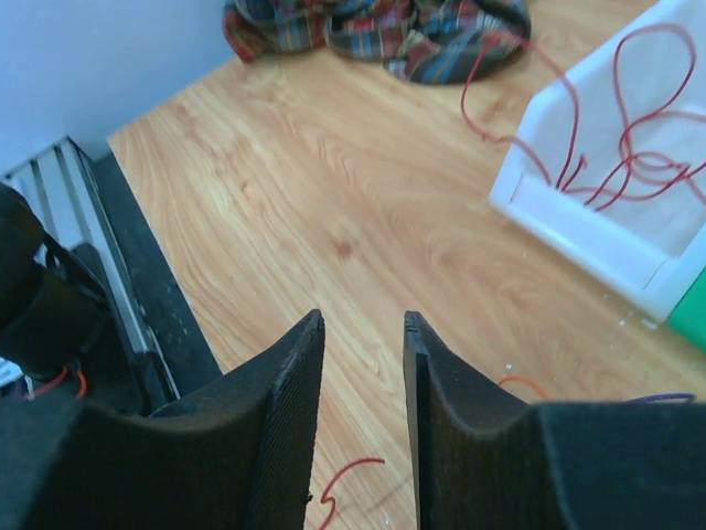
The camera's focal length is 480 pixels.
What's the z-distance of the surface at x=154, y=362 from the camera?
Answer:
about 34.5 cm
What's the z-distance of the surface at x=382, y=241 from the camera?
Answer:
about 33.8 cm
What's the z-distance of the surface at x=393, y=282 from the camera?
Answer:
about 31.5 cm
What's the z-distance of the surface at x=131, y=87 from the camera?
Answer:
about 57.3 cm
